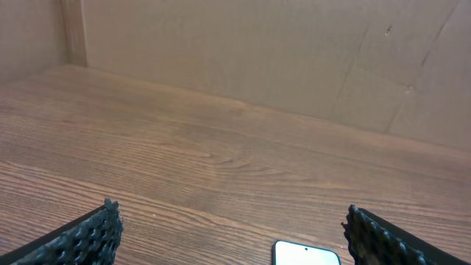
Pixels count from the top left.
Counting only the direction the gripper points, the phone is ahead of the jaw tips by eleven centimetres.
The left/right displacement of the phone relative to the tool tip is six centimetres right.
